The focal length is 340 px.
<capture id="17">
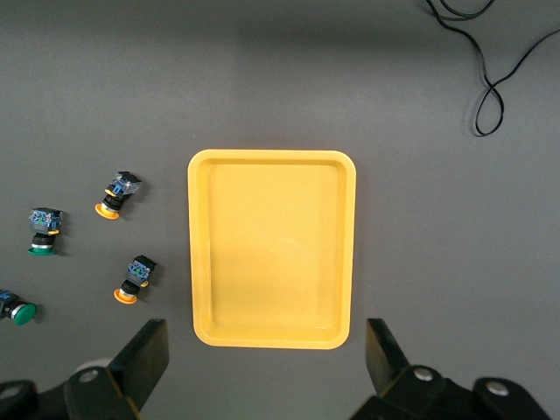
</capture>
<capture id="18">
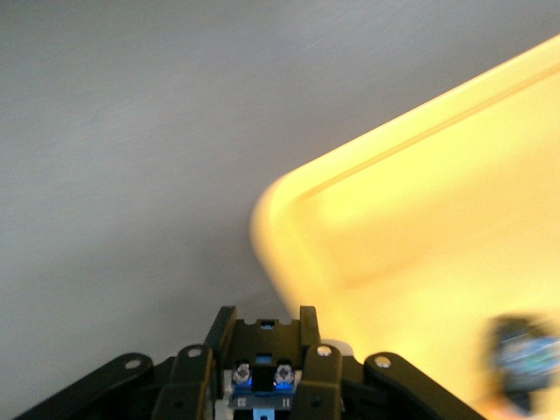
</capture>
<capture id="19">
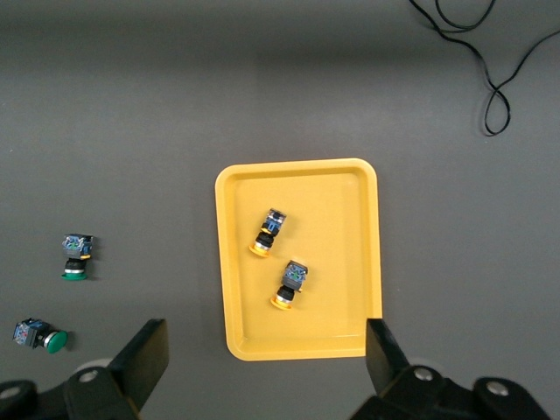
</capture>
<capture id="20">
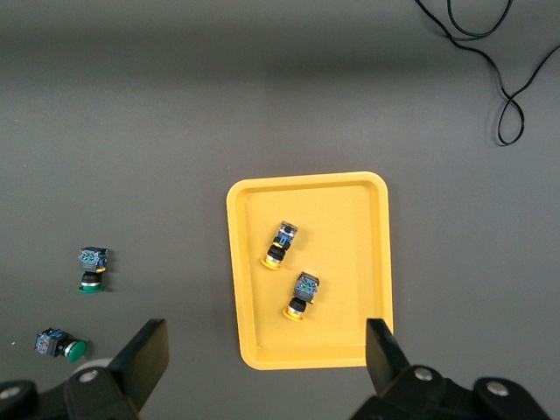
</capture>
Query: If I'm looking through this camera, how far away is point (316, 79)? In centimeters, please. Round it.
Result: 57
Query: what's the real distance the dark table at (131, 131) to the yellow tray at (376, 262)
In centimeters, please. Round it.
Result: 49
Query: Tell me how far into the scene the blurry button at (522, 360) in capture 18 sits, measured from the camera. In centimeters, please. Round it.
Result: 23
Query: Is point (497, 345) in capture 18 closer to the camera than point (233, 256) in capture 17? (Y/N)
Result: Y
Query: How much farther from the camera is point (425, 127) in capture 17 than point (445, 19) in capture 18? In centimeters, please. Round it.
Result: 34
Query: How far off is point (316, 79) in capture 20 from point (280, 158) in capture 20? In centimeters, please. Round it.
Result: 14
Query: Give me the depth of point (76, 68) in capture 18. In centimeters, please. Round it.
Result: 21
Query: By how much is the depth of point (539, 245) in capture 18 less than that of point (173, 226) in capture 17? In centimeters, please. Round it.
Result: 35
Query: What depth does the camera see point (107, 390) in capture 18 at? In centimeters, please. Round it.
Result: 10
